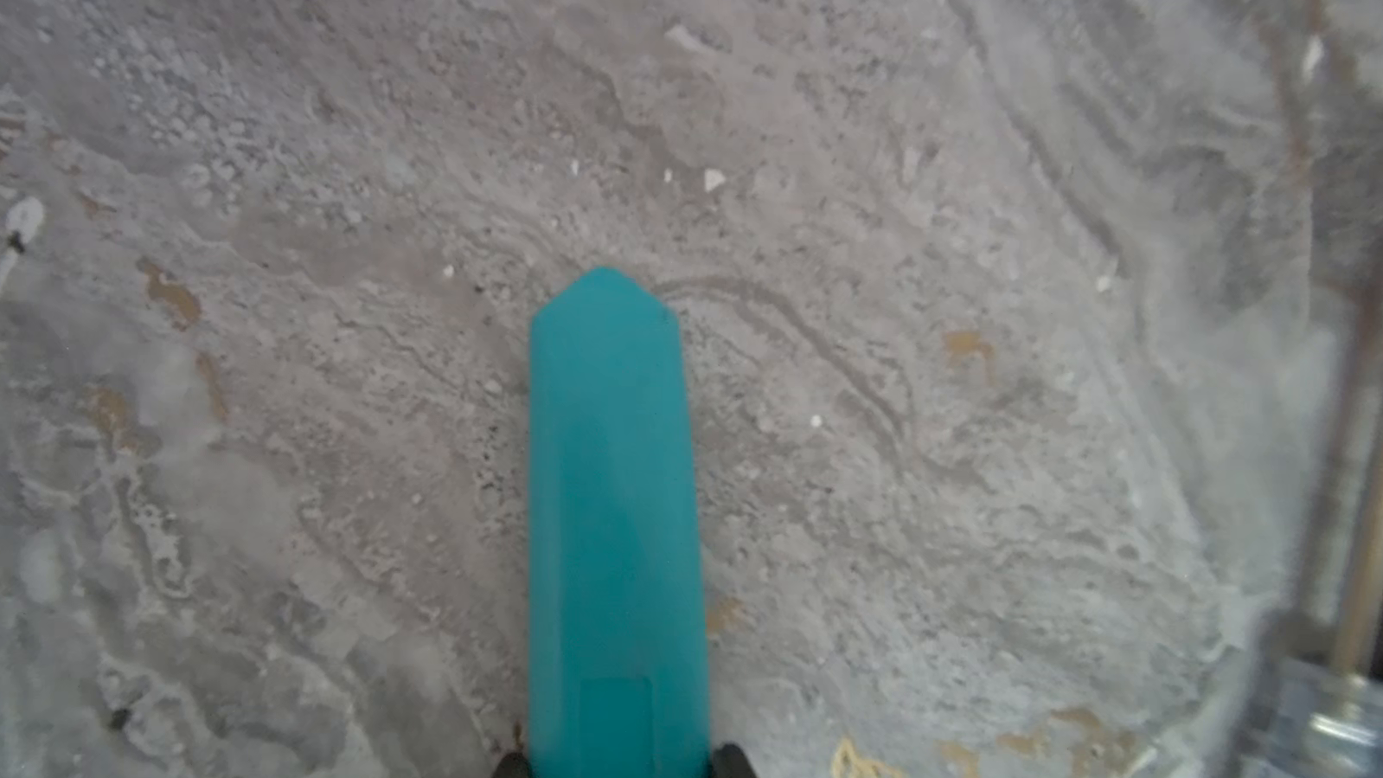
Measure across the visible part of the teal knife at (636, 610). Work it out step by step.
Real size ~ 2.6 cm
Edge pixels: (529, 610), (703, 610)
Apparent size = 703 - 529 = 174 px
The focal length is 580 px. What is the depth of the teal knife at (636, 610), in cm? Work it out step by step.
Distance = focal length * real size / apparent size = 580 * 2.6 / 174 = 8.7 cm
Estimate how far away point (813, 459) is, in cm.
10.1
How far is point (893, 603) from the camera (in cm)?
10.3
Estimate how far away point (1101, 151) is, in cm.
10.2
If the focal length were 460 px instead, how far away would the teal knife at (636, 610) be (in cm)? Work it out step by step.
Distance = focal length * real size / apparent size = 460 * 2.6 / 174 = 6.9 cm
